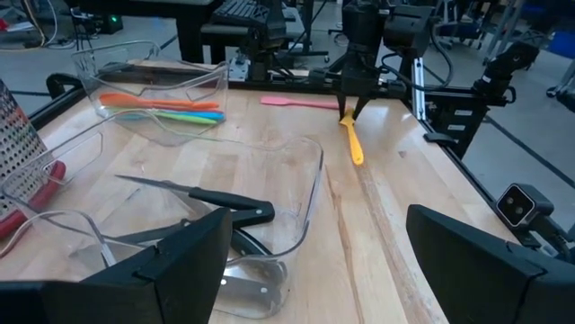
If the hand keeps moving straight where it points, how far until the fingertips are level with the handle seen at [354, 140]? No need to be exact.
about 40 centimetres
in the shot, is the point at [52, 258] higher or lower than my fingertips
lower
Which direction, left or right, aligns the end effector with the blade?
left
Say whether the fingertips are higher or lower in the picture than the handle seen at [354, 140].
lower
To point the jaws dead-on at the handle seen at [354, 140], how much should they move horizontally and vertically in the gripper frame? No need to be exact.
right 10 centimetres, down 8 centimetres
